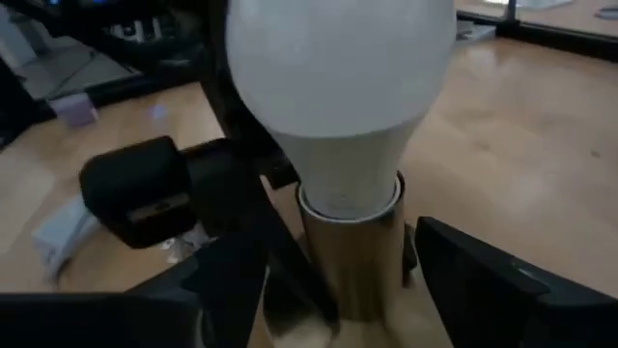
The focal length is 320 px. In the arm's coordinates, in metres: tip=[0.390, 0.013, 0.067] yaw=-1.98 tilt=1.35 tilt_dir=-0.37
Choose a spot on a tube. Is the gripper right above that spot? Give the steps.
Tube: at (352, 255)
Spot straight below the gripper: (342, 230)
Offset right in the picture ≈ 0.002 m
Offset up in the picture ≈ 0.003 m
Picture right, in the arm's axes = (cos(yaw), sin(yaw)) = (cos(-1.98), sin(-1.98)) = (-0.398, -0.917)
Picture up, in the arm's axes = (-sin(yaw), cos(yaw)) = (0.917, -0.398)
Move = offset right × picture right + offset up × picture up = 0.002 × (-0.398, -0.917) + 0.003 × (0.917, -0.398) = (0.002, -0.003) m
New position = tip + move = (0.390, 0.013) + (0.002, -0.003) = (0.392, 0.010) m
Length of the move = √(0.002² + (-0.003)²) = 0.004 m
Lined up (within 0.02 m)? 0.004 < 0.02, so yes
